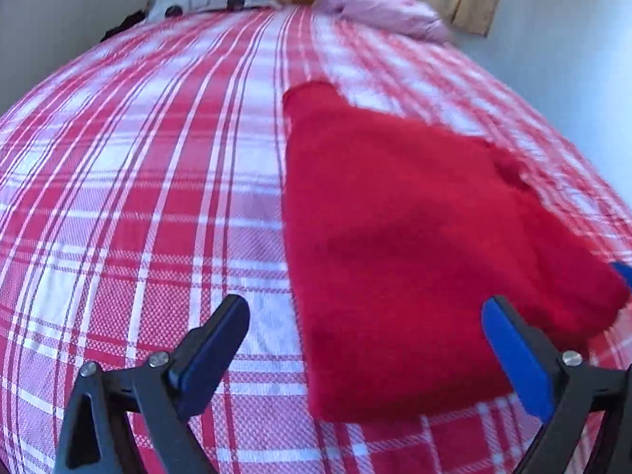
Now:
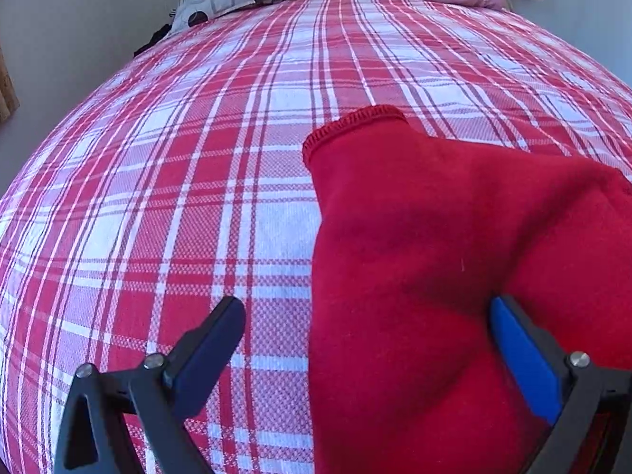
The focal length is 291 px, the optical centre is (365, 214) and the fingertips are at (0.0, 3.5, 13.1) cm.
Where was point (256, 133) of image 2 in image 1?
[231, 124]
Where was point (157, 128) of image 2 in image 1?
[148, 105]
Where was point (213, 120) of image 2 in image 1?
[198, 106]
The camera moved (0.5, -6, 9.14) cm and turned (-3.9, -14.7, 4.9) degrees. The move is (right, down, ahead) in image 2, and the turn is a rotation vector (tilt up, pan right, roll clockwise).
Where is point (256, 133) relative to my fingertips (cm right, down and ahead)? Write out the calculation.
Same point in image 1: (231, 124)
Lens distortion: too large to triangulate
Estimated depth ~ 19.8 cm
Right of the camera ~ -8.1 cm
Down from the camera ~ -6.0 cm
From the fingertips = (right, down, depth) - fingertips = (-8.1, -6.0, 19.8) - (0.0, 3.5, 13.1) = (-8.1, -9.5, 6.7) cm
Would closing now pinch that exact spot? no
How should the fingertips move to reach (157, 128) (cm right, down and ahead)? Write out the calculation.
Same point in image 1: (148, 105)
Lens distortion: too large to triangulate
Estimated depth ~ 21.6 cm
Right of the camera ~ -19.8 cm
Down from the camera ~ -8.2 cm
From the fingertips = (right, down, depth) - fingertips = (-19.8, -8.2, 21.6) - (0.0, 3.5, 13.1) = (-19.8, -11.7, 8.5) cm
Would closing now pinch that exact spot? no
